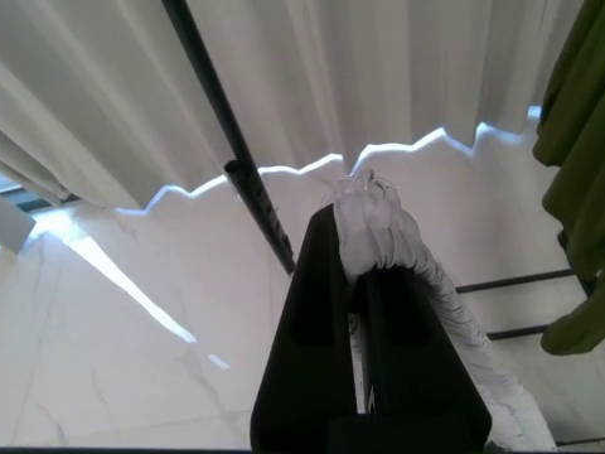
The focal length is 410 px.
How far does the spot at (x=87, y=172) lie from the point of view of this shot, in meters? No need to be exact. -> 1.4
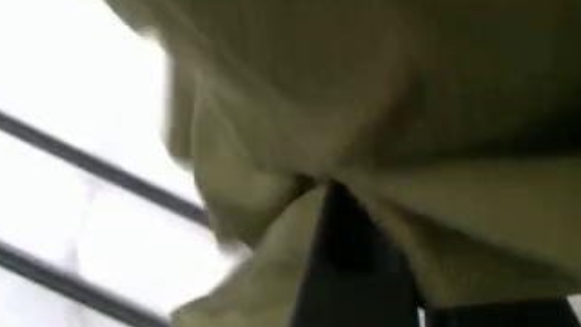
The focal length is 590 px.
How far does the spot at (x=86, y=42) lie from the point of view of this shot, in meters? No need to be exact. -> 0.9
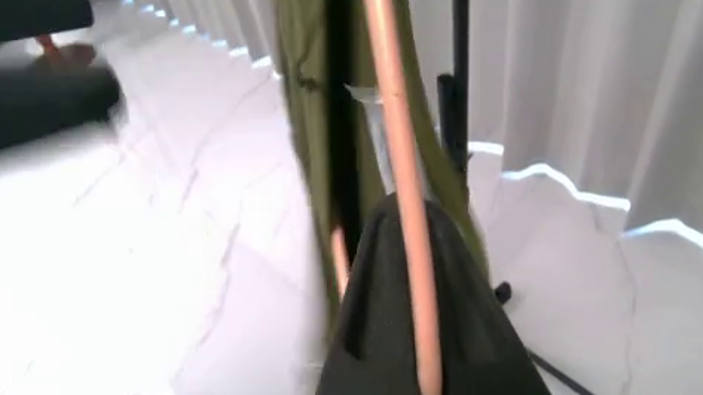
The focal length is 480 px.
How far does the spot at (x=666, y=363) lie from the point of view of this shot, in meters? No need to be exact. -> 1.1
